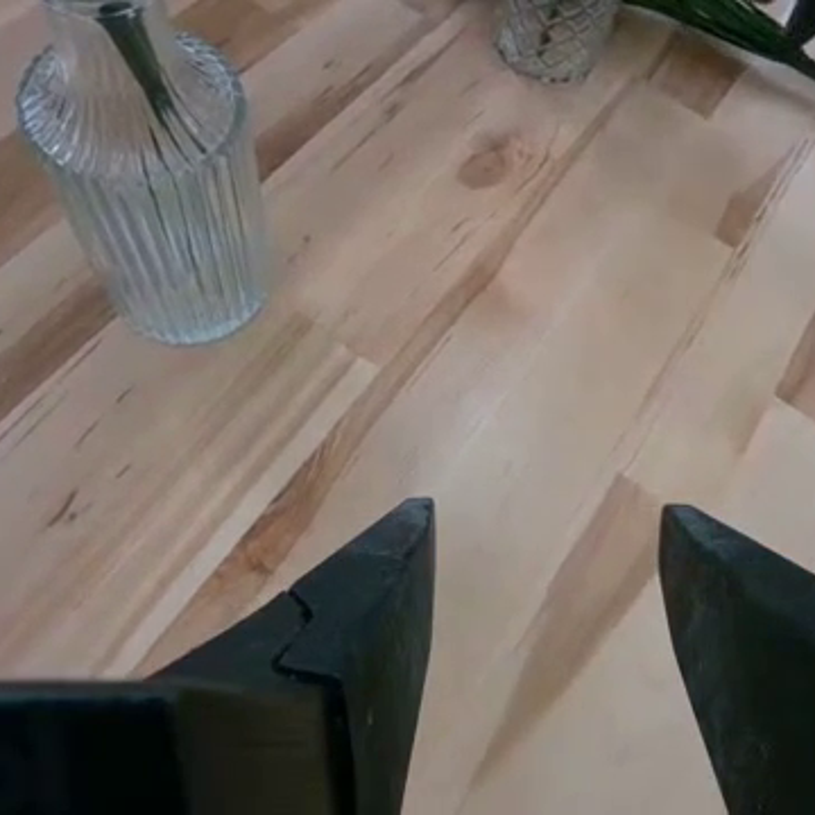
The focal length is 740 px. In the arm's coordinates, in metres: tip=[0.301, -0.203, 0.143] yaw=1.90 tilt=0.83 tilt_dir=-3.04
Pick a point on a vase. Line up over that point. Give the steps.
Vase: pixel (132, 98)
Where the gripper would land: (418, 661)
Error right in the image ≈ -0.091 m
Error up in the image ≈ 0.120 m
Image right, in the arm's axes = (cos(yaw), sin(yaw)) = (cos(1.90), sin(1.90)) = (-0.323, 0.946)
Image up, in the arm's axes = (-sin(yaw), cos(yaw)) = (-0.946, -0.323)
Move = error right × image right + error up × image up = -0.091 × (-0.323, 0.946) + 0.120 × (-0.946, -0.323) = (-0.084, -0.125) m
Target = tip + move = (0.301, -0.203) + (-0.084, -0.125) = (0.217, -0.328) m
Distance to move = √((-0.084)² + (-0.125)²) = 0.151 m
Lined up before the move (within 0.02 m)? 0.151 ≥ 0.02, so no
